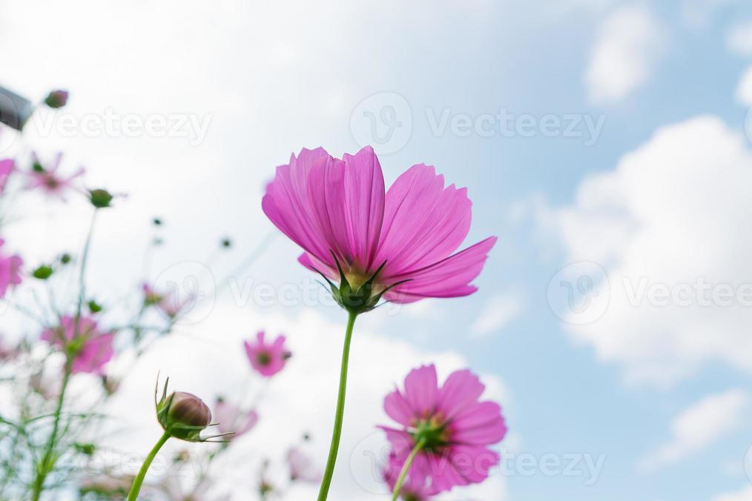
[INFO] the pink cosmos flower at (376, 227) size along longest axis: 6.8 cm.
